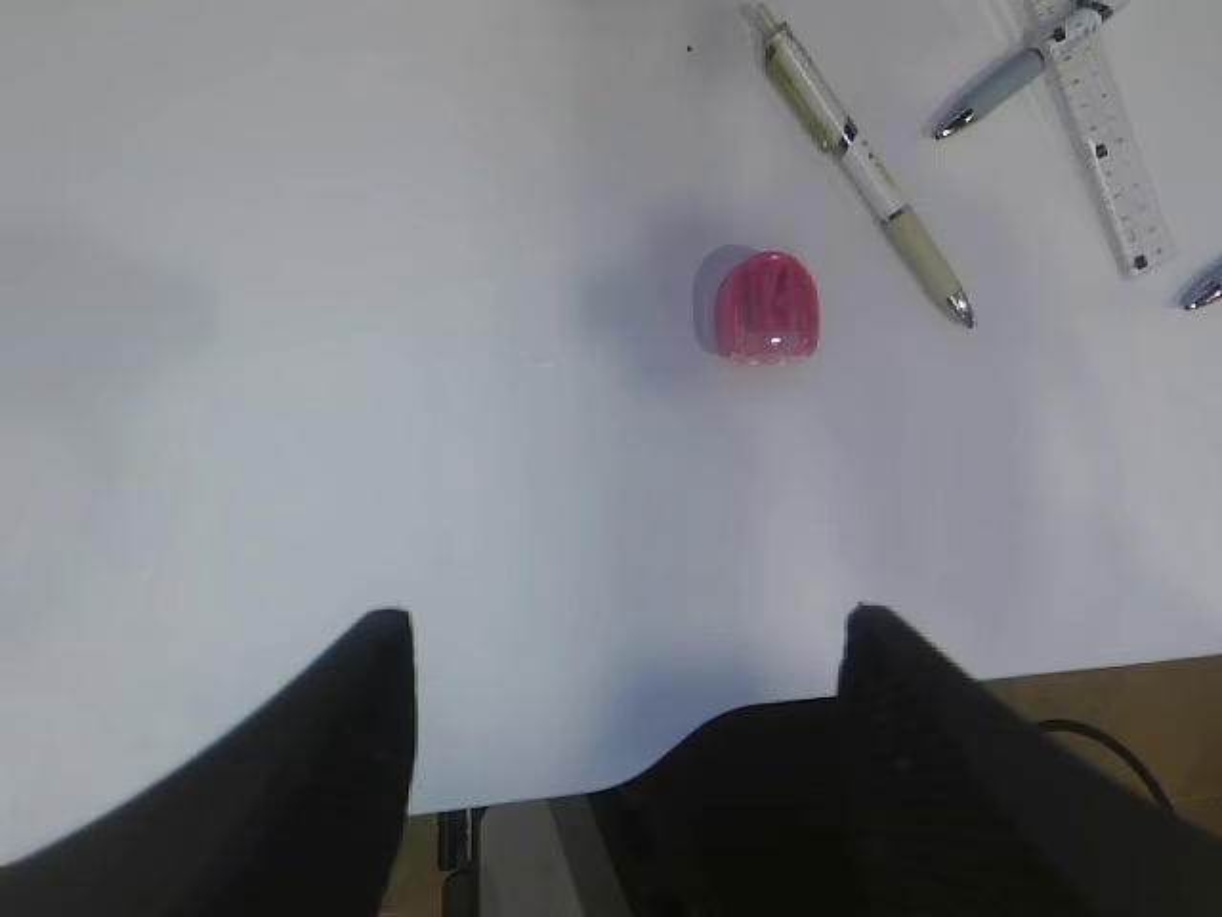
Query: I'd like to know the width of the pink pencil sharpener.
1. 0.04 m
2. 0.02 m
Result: 1
